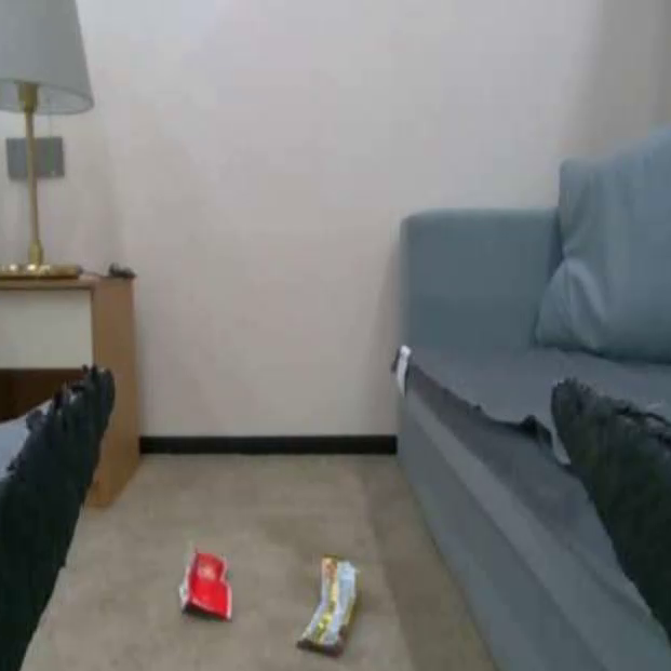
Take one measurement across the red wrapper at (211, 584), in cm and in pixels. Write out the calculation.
Actual size: about 8.9 cm
Opposite edges: (183, 579), (230, 589)
Size in pixels = sqrt((230 - 183)^2 + (589 - 579)^2) = 48 px
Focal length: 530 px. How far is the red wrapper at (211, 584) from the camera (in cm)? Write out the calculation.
Depth = focal length * actual size / size in pixels = 530 * 8.9 / 48 = 98.3 cm
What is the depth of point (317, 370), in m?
1.710
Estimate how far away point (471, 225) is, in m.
1.496
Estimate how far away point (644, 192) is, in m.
1.183
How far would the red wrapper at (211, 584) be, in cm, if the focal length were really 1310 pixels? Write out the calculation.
Depth = focal length * actual size / size in pixels = 1310 * 8.9 / 48 = 242.9 cm
